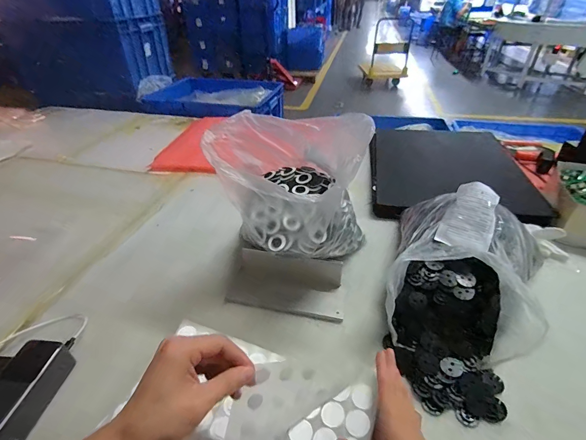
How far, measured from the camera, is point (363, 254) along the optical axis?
24.44 inches

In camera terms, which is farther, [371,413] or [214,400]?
[371,413]

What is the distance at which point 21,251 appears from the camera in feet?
2.033

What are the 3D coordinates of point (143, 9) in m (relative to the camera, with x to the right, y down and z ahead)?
(-0.616, -0.869, 1.312)

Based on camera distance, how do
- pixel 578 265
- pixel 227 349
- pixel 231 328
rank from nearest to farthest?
pixel 227 349, pixel 231 328, pixel 578 265

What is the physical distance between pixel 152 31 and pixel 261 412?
1576mm

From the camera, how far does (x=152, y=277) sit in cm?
58.6

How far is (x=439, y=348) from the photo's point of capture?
0.434 meters

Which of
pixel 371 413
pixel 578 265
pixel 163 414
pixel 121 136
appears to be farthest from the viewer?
pixel 121 136

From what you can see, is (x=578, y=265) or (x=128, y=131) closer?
(x=578, y=265)

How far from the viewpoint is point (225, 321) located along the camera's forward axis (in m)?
0.514

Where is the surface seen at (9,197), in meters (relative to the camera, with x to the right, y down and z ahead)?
(-0.663, -0.053, 0.745)

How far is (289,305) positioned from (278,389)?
19.7 centimetres

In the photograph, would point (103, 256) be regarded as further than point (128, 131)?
No

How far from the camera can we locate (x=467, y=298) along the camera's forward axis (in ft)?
1.484

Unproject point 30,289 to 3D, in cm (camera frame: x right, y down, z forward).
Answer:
(-45.1, 11.9, 54.6)

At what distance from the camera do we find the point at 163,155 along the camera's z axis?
950 millimetres

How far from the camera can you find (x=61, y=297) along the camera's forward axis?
21.26 inches

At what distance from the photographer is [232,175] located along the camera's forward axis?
0.409m

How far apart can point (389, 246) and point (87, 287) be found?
0.569m

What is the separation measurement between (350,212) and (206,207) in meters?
0.398

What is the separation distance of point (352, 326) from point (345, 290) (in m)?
0.065

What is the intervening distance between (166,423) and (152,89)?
1426mm
